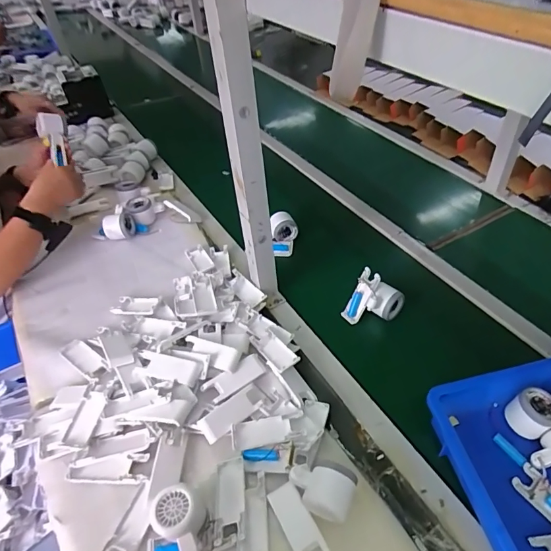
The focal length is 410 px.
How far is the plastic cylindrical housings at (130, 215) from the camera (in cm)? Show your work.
Edges: (99, 228), (162, 208)
Real size ≈ 15.6 cm
Size in the image = √((162 − 99)² + (228 − 208)²) = 66 px
Depth = focal length × real size ÷ size in the image = 410 × 15.6 ÷ 66 = 96.9 cm
